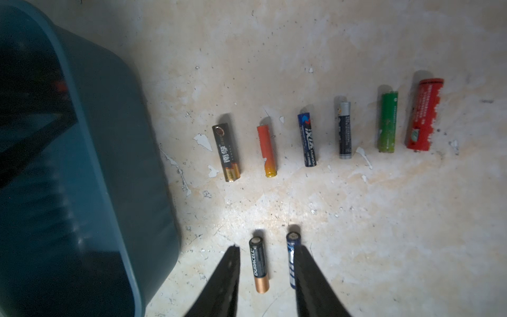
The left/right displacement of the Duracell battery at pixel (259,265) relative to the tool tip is 0.5 cm left.
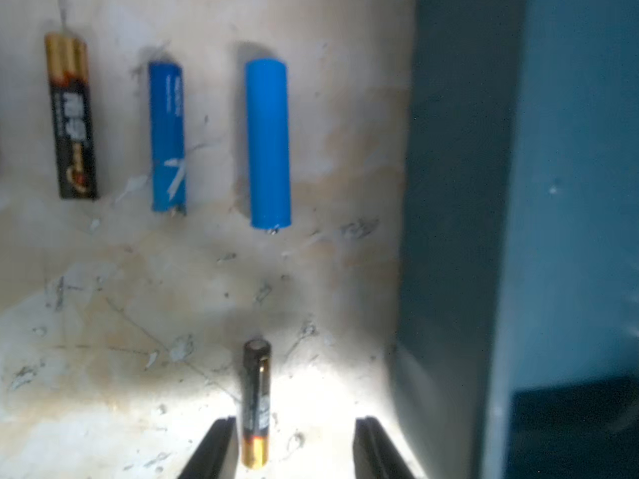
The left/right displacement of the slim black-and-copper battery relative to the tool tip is 1.7 cm left.
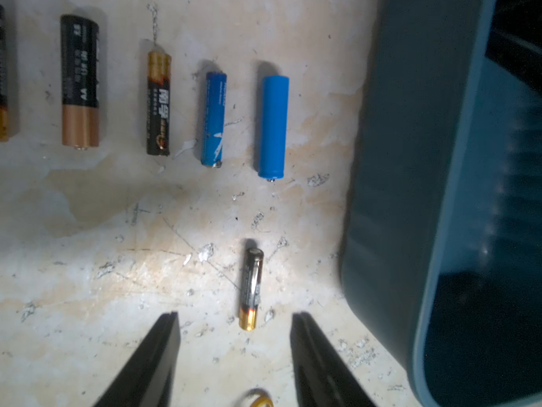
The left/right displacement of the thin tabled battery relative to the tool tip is 0.5 cm right.
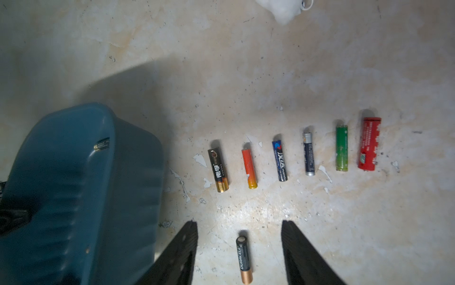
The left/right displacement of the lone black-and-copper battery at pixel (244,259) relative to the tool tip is 0.9 cm right.
